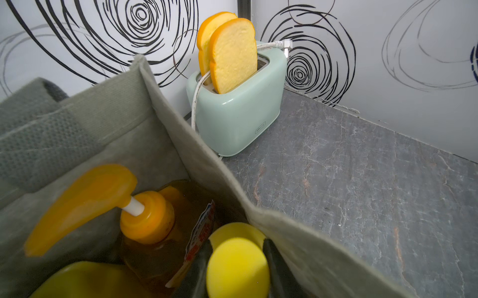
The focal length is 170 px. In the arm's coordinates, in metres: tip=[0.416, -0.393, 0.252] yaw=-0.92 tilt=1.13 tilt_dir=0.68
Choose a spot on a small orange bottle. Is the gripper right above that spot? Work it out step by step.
Small orange bottle: pixel (238, 268)
Going straight down, the gripper lands at: (237, 244)
Offset right in the picture: about 0.002 m
Offset up in the picture: about -0.013 m
Picture right, in the arm's axes = (cos(yaw), sin(yaw)) = (cos(-0.92), sin(-0.92)) = (0.606, -0.796)
Picture up, in the arm's axes = (-sin(yaw), cos(yaw)) = (0.796, 0.606)
Move = offset right * picture right + offset up * picture up = 0.002 * (0.606, -0.796) + (-0.013) * (0.796, 0.606) = (-0.009, -0.009) m
Goal = tip + move = (0.416, -0.393) + (-0.009, -0.009) = (0.407, -0.402) m
Distance to move = sqrt((-0.009)^2 + (-0.009)^2) = 0.013 m
Lined up (within 0.02 m)? 0.013 < 0.02, so yes
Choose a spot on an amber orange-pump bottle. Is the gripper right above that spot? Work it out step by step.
Amber orange-pump bottle: pixel (147, 219)
Going straight down, the gripper lands at: (237, 244)
Offset right in the picture: about -0.066 m
Offset up in the picture: about 0.019 m
Picture right, in the arm's axes = (cos(yaw), sin(yaw)) = (cos(-0.92), sin(-0.92)) = (0.606, -0.796)
Picture up, in the arm's axes = (-sin(yaw), cos(yaw)) = (0.796, 0.606)
Move = offset right * picture right + offset up * picture up = -0.066 * (0.606, -0.796) + 0.019 * (0.796, 0.606) = (-0.025, 0.064) m
Goal = tip + move = (0.416, -0.393) + (-0.025, 0.064) = (0.391, -0.329) m
Distance to move = sqrt((-0.025)^2 + 0.064^2) = 0.069 m
Lined up (within 0.02 m)? 0.069 >= 0.02, so no
